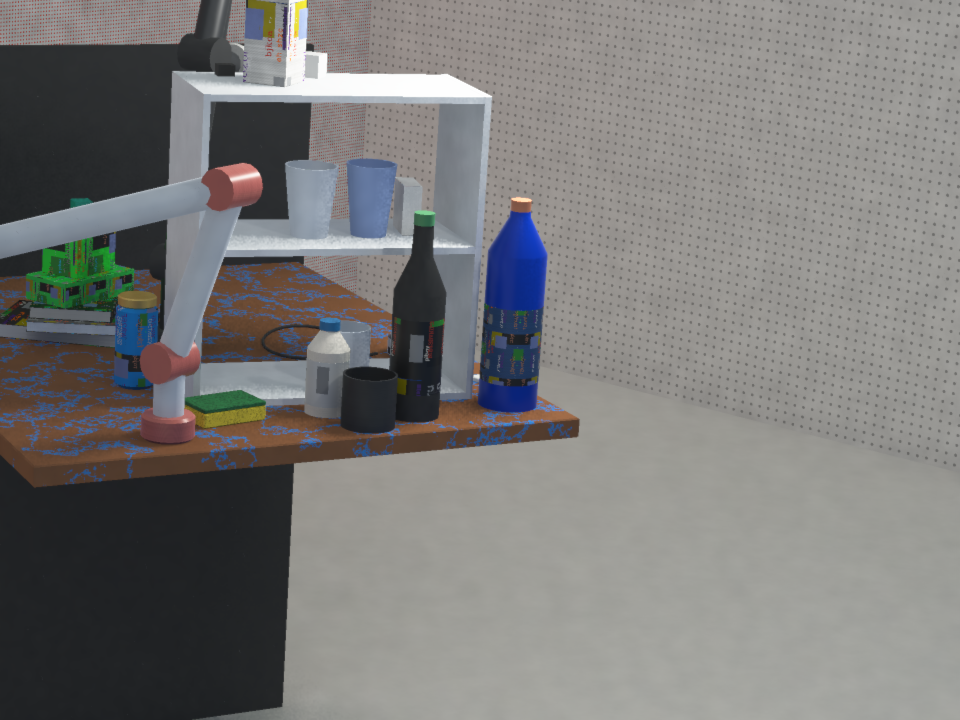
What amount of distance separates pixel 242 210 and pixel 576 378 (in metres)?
2.87

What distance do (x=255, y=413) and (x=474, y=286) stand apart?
389 mm

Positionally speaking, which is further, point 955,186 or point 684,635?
point 955,186

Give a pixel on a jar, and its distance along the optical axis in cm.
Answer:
(134, 337), 359.6 cm

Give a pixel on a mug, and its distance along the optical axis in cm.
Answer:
(369, 400), 347.4 cm

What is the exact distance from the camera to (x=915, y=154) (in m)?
6.44

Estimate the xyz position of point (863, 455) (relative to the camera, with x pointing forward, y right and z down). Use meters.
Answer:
(6.617, 1.030, 0.256)

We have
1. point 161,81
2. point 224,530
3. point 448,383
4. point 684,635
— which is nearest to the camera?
point 448,383

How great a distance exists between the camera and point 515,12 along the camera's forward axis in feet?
23.39

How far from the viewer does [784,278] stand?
6.74 metres

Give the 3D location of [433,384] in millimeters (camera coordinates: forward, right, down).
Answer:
(3552, -67, 35)

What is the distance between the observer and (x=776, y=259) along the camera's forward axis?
22.130ft

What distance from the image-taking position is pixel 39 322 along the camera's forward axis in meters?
3.81

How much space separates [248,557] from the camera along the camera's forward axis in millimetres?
4612

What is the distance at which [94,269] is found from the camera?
3.88m

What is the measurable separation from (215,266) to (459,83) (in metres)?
0.58

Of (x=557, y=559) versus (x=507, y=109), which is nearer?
(x=557, y=559)

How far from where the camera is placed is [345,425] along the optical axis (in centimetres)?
349.9

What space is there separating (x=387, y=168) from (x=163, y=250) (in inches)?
16.47
